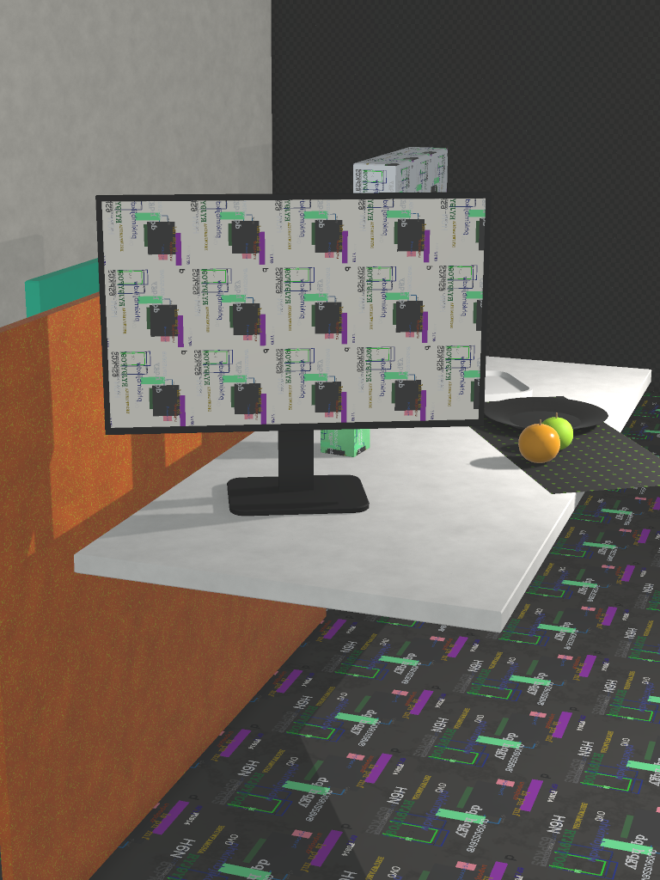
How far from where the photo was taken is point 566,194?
5.803 meters

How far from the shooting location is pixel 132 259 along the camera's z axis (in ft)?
7.313

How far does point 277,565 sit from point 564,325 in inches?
159.47

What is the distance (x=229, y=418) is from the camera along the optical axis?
7.591ft

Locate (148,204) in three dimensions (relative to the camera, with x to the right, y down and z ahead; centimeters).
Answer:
(-27.3, -35.4, 220.8)

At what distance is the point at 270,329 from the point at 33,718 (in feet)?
2.354

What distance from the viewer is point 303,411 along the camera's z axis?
2322 millimetres

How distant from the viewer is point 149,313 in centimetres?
225.4

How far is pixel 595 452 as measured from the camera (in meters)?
2.612

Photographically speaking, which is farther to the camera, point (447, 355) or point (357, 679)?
point (357, 679)

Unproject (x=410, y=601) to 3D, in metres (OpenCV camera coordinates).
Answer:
(0.107, 0.216, 1.958)

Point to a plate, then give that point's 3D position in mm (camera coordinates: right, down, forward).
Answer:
[544,409], at (418, -59, 2868)

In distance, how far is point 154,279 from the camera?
7.351 feet

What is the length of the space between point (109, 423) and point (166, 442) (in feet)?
1.280

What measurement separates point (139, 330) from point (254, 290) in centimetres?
18.7

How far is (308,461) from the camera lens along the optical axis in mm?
2357

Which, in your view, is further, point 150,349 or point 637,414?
point 637,414

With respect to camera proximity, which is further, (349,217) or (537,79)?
(537,79)
